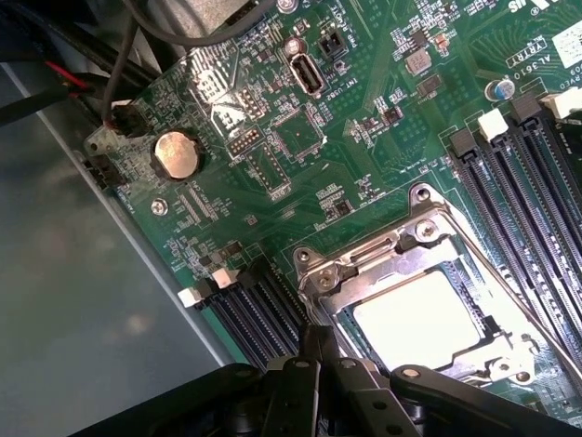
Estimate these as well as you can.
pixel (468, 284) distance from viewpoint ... 14.9 cm
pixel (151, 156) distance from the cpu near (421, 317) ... 13.4 cm
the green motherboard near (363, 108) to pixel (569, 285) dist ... 10.6 cm
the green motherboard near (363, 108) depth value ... 14.0 cm
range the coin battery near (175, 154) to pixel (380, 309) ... 10.9 cm
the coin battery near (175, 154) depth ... 15.5 cm
